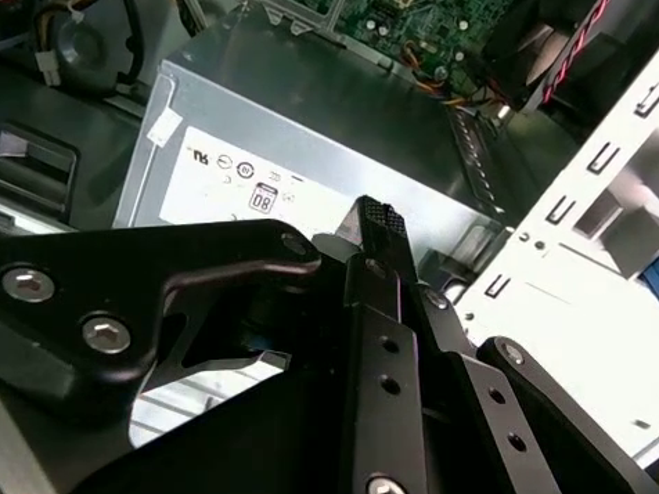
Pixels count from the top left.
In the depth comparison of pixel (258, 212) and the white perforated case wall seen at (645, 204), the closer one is pixel (258, 212).
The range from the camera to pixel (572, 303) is 41.8cm.
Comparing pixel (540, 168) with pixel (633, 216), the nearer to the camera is pixel (540, 168).
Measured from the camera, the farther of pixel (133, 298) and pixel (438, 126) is pixel (438, 126).
